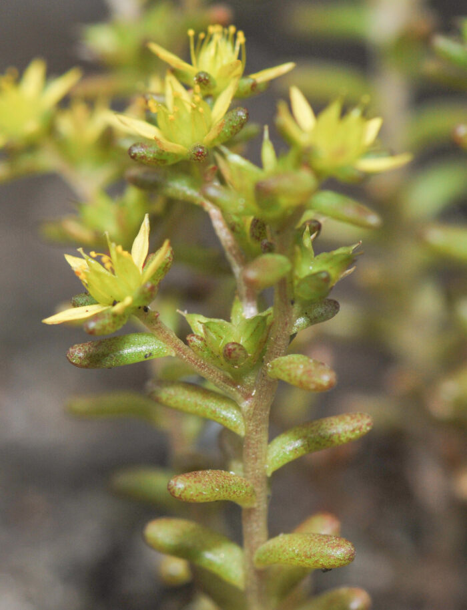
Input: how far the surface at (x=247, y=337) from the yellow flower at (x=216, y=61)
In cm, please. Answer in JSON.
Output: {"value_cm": 2.0}
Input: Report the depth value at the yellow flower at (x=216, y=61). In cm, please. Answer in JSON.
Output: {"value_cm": 6.8}
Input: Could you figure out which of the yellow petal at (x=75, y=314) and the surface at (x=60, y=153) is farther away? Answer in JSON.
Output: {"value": "surface at (x=60, y=153)"}
